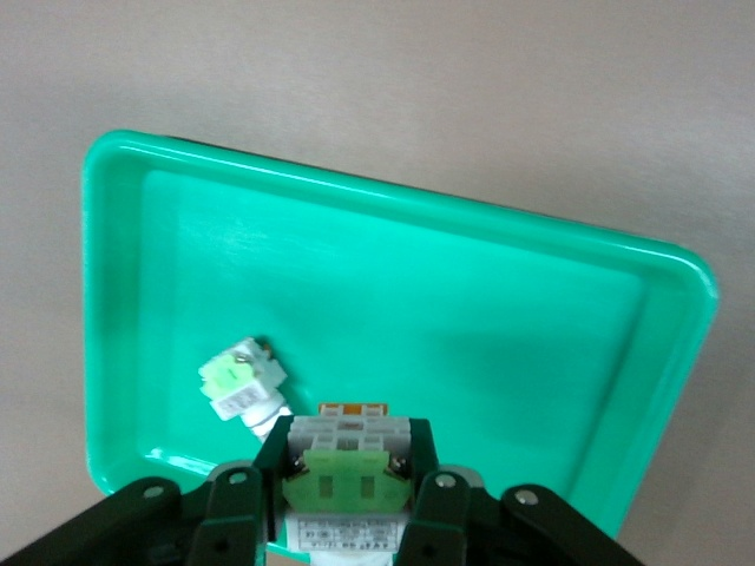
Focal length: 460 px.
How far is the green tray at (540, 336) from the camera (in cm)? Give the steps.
True size ≈ 34.0 cm
Edges: (85, 309), (693, 360)
Size in the image = √((693 - 85)² + (360 - 309)²) = 610 px
Depth = focal length × true size / size in the image = 460 × 34.0 / 610 = 25.6 cm
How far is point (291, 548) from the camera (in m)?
0.131
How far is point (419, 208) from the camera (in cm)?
22.6
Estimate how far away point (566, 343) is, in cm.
25.8
